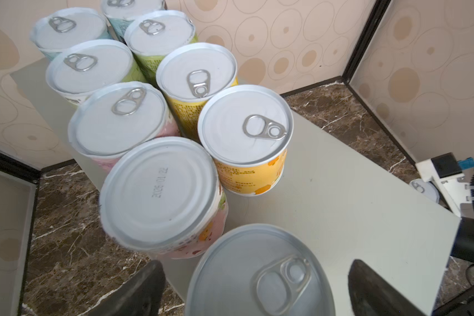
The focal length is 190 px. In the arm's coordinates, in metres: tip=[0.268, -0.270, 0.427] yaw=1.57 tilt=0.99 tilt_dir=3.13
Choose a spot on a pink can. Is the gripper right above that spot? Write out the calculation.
Pink can: pixel (125, 116)
Where the gripper would land: (252, 275)
Error right in the image ≈ -0.104 m
Error up in the image ≈ 0.107 m
Image right, in the arm's axes = (cos(yaw), sin(yaw)) = (cos(1.57), sin(1.57)) = (0.001, 1.000)
Image up, in the arm's axes = (-sin(yaw), cos(yaw)) = (-1.000, 0.001)
Move = error right · image right + error up · image up = -0.104 · (0.001, 1.000) + 0.107 · (-1.000, 0.001) = (-0.107, -0.104) m
Target = tip + move = (0.268, -0.270) + (-0.107, -0.104) = (0.161, -0.374) m
Distance to move = √((-0.107)² + (-0.104)²) = 0.149 m
Lined up (within 0.02 m)? 0.149 ≥ 0.02, so no
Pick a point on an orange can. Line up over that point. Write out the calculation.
Orange can: pixel (245, 119)
Where the gripper would land: (252, 275)
Error right in the image ≈ -0.006 m
Error up in the image ≈ 0.103 m
Image right, in the arm's axes = (cos(yaw), sin(yaw)) = (cos(1.57), sin(1.57)) = (0.001, 1.000)
Image up, in the arm's axes = (-sin(yaw), cos(yaw)) = (-1.000, 0.001)
Move = error right · image right + error up · image up = -0.006 · (0.001, 1.000) + 0.103 · (-1.000, 0.001) = (-0.103, -0.006) m
Target = tip + move = (0.268, -0.270) + (-0.103, -0.006) = (0.165, -0.276) m
Distance to move = √((-0.103)² + (-0.006)²) = 0.103 m
Lined up to begin with (within 0.02 m)? 0.103 ≥ 0.02, so no
